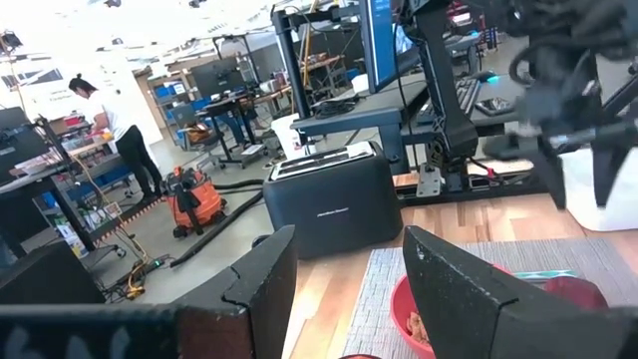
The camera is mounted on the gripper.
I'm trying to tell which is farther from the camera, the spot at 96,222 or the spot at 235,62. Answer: the spot at 235,62
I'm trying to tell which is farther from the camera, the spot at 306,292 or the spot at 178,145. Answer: the spot at 178,145
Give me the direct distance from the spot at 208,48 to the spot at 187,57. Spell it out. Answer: thirty-four centimetres
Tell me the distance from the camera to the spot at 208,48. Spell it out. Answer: four hundred eighty-four centimetres
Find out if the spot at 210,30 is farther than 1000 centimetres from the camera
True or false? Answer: false
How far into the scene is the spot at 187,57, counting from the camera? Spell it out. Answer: four hundred eighty-three centimetres
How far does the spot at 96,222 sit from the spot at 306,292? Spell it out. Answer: three hundred fifty-one centimetres
